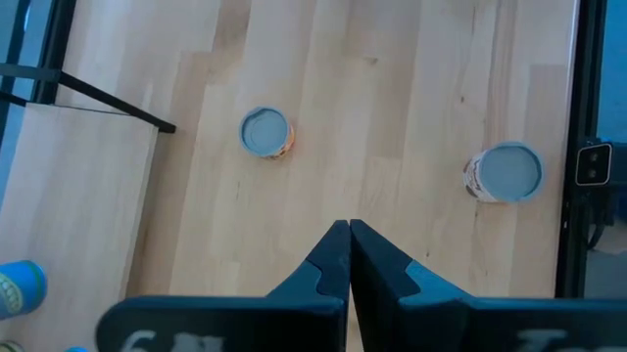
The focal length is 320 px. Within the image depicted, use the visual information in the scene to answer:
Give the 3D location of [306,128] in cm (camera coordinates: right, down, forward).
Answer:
(-1.3, -6.7, 42.2)

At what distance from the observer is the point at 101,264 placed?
1.299 ft

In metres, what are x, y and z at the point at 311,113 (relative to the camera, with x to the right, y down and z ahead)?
(-0.007, -0.087, 0.424)

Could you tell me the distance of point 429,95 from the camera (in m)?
0.40

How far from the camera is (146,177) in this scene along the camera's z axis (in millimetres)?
407

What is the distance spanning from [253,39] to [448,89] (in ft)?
0.90

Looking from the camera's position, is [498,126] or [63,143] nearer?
[498,126]

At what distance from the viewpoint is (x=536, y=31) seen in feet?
1.29

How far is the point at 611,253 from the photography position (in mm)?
357

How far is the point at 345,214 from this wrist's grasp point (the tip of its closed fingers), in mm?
297

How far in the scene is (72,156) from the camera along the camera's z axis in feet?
1.37

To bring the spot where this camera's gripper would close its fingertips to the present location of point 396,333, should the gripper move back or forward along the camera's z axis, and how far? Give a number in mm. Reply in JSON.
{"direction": "back", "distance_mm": 50}

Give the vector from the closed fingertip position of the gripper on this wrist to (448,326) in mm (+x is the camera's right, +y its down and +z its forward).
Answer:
(7, 0, -69)

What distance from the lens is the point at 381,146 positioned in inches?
15.99

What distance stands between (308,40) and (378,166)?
0.20 metres

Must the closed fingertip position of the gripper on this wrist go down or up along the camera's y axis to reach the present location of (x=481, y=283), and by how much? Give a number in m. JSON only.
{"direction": "down", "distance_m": 0.105}

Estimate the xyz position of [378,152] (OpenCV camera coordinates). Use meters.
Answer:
(0.080, -0.034, 0.406)

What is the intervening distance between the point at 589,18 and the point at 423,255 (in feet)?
1.17

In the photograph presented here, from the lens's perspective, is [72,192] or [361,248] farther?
[72,192]

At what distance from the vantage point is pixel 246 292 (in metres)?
0.41

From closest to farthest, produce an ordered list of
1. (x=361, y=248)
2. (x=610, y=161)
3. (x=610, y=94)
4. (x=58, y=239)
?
(x=361, y=248) → (x=610, y=161) → (x=610, y=94) → (x=58, y=239)

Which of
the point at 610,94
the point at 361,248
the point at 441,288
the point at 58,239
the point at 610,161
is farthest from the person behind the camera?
the point at 58,239

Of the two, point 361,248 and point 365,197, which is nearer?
point 361,248

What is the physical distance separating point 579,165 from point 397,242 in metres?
0.22

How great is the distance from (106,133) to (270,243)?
0.26 meters

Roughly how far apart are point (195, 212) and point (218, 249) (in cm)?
6.1

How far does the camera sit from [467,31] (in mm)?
406
